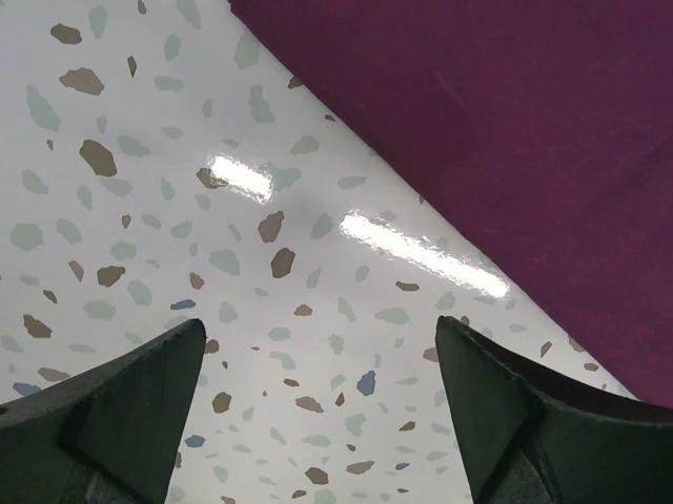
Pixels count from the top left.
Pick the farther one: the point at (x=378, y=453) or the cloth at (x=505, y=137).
The point at (x=378, y=453).
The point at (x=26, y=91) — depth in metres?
0.203 meters.
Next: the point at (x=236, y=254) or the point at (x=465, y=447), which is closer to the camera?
The point at (x=465, y=447).
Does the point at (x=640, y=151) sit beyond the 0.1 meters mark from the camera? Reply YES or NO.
YES.
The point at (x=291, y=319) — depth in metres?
0.255 meters.
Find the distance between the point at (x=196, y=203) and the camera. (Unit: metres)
0.225 meters.
